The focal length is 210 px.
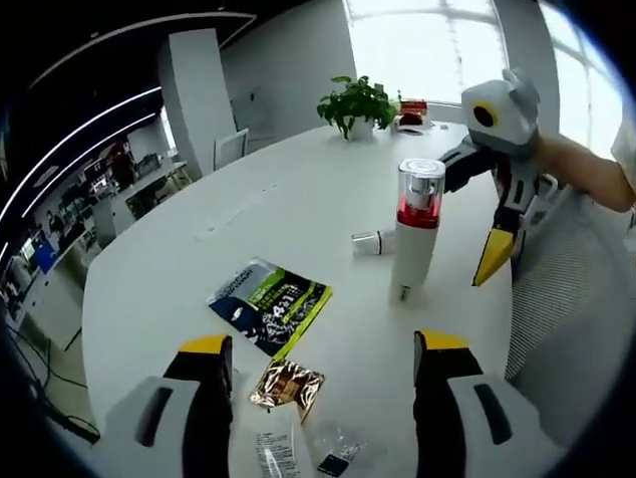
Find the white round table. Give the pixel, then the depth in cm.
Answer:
[277,208], 48.9 cm

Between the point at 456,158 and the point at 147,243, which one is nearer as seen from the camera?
the point at 456,158

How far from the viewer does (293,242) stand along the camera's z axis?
371 mm

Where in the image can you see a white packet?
(271, 453)

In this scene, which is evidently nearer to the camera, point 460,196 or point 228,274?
point 228,274

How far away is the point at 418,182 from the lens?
14.2 cm

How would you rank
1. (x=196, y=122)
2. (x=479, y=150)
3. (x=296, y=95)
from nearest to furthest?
(x=479, y=150), (x=196, y=122), (x=296, y=95)

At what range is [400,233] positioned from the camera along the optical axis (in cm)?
17.6

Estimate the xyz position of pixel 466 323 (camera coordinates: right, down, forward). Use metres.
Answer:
(0.175, 0.101, 0.189)

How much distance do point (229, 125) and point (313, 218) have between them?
2.818 meters

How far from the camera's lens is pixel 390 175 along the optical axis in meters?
0.547

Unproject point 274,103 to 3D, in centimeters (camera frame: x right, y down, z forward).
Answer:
(-64.8, -196.9, 259.5)

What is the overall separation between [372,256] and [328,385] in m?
0.195

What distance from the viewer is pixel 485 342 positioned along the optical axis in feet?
0.530

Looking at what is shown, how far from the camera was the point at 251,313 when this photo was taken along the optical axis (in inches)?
10.14

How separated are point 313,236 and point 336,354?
8.61 inches

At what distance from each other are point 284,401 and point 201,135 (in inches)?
113.06

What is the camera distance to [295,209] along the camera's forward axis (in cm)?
46.7

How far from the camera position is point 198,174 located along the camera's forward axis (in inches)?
94.03
